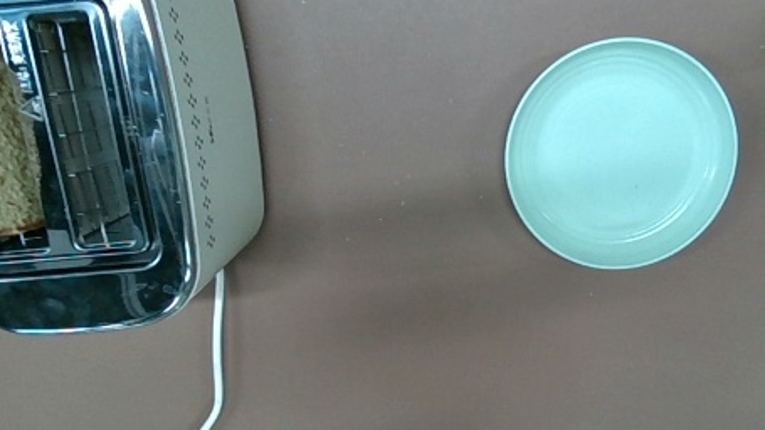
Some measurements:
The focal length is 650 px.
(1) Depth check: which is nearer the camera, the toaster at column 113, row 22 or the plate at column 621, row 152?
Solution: the toaster
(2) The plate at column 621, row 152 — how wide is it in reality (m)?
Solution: roughly 0.200 m
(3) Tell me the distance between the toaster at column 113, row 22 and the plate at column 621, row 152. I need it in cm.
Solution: roughly 39.6 cm
